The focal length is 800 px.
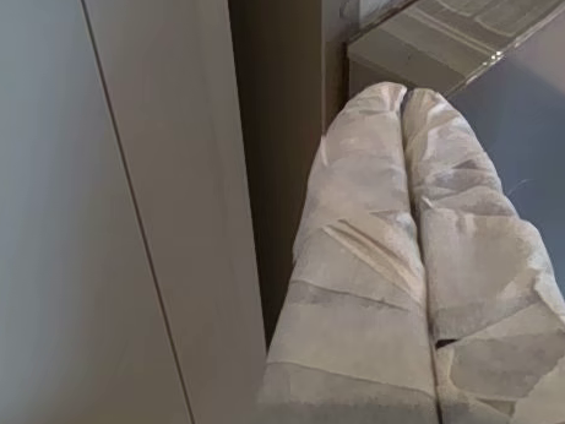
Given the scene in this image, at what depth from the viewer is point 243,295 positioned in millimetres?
470

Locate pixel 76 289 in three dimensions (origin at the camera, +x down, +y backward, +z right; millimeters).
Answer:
(33, -352, -87)

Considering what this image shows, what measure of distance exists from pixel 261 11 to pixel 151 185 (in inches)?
3.77

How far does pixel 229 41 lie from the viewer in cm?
34.5

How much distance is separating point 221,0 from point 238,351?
0.801 feet

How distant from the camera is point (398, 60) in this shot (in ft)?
1.203

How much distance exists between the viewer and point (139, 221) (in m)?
0.360

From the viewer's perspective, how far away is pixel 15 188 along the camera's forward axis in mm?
297

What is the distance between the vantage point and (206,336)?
461mm

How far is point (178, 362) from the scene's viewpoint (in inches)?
17.74

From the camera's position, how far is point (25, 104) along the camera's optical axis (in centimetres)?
28.0

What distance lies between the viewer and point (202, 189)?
388 mm

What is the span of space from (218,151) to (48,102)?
10.9 cm

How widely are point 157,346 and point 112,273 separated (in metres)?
0.073

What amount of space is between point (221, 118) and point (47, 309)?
0.112 m

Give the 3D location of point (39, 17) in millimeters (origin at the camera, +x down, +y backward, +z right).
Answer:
(-64, -265, -79)

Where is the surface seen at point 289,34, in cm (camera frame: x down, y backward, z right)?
(-8.3, -37.1, 0.4)

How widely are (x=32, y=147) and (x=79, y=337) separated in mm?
112
